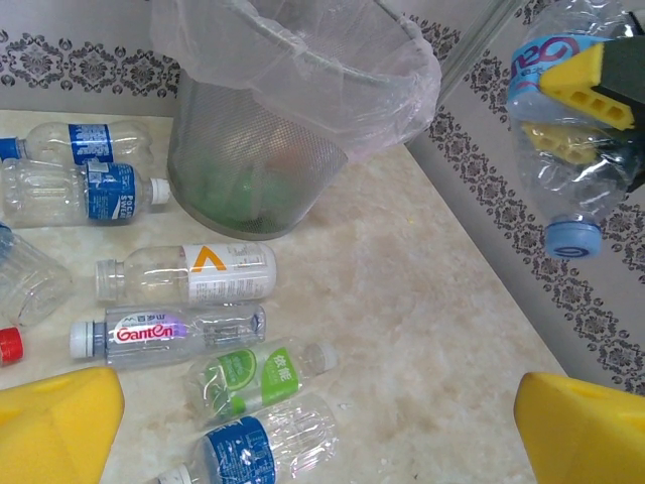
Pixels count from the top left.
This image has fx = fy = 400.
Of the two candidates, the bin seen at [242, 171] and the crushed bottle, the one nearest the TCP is the crushed bottle.
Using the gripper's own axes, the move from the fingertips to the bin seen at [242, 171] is 8.5cm left, 4.8cm down and 36.1cm forward.
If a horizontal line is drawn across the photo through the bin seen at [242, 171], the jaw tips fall below it.
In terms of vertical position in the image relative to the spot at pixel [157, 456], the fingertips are further up.
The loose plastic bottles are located 31.3cm from the end effector's fingertips.
